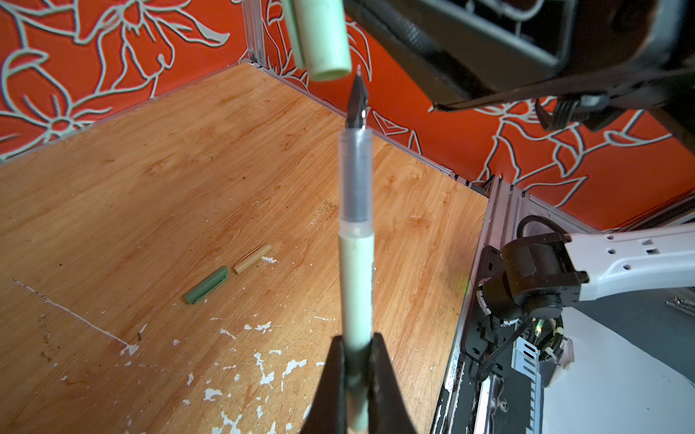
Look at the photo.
Checking the spot at pixel (197, 153) against the spot at pixel (284, 384), the one with less depth is the spot at pixel (284, 384).
Depth comparison of the spot at pixel (220, 139) and the spot at pixel (232, 30): the farther is the spot at pixel (232, 30).
Relative to the camera, the spot at pixel (609, 344) sits at a depth of 40.0 centimeters.
The spot at pixel (437, 258) sits 43.3 centimeters from the camera.
